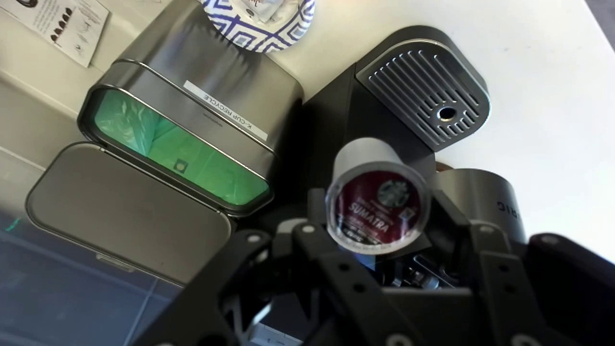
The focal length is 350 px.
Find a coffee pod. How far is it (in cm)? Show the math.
Location: (378, 195)
Edge pixels: (330, 187), (429, 211)
Apparent size = sqrt((429 - 330)^2 + (211 - 187)^2) = 102 px
Physical size ≈ 4.6 cm
Depth = focal length * physical size / apparent size = 350 * 4.6 / 102 = 15.8 cm
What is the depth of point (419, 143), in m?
0.57
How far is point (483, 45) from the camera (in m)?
0.48
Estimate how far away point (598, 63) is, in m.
0.48
